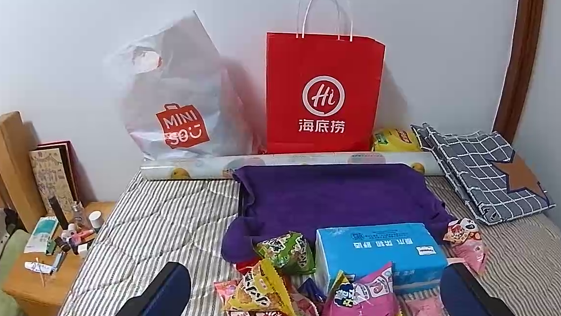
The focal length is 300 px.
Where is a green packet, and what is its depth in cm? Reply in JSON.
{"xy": [287, 253], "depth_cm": 34.3}
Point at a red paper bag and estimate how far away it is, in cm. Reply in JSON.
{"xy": [324, 94], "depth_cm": 58.4}
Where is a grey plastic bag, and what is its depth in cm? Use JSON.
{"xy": [174, 98], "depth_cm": 48.9}
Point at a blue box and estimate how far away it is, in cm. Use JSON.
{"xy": [378, 250], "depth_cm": 35.0}
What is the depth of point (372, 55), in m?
0.546
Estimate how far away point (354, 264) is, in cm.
32.9
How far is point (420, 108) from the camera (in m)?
0.751
